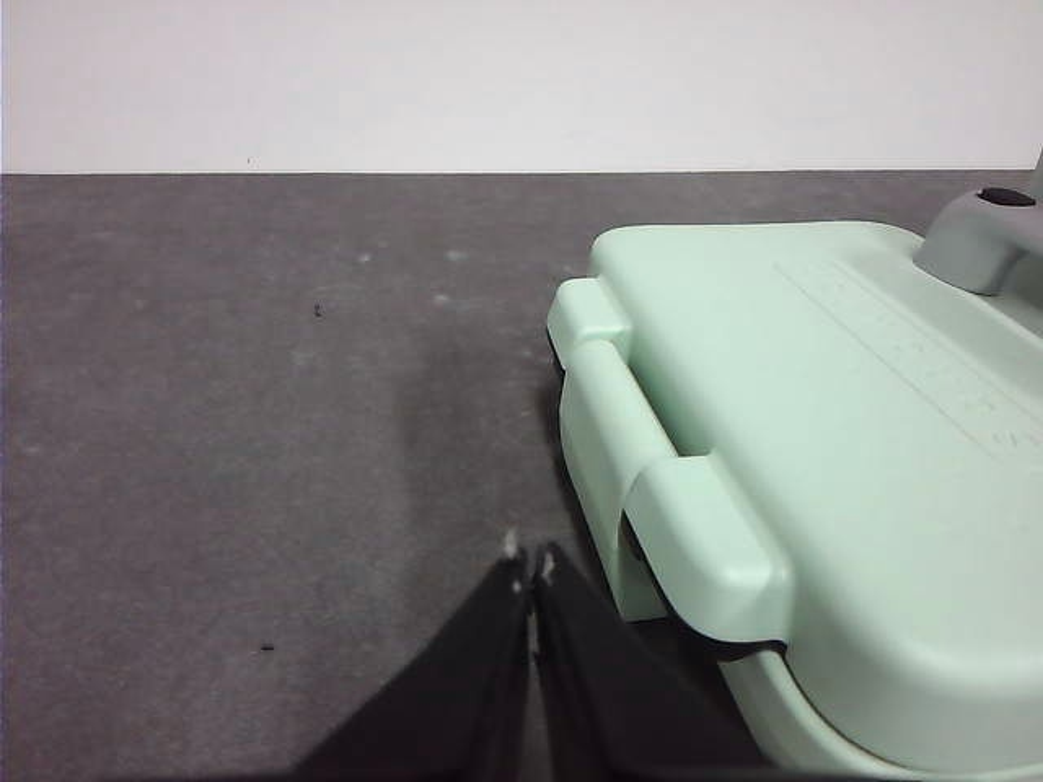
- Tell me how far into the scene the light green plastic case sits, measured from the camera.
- 20.9 cm
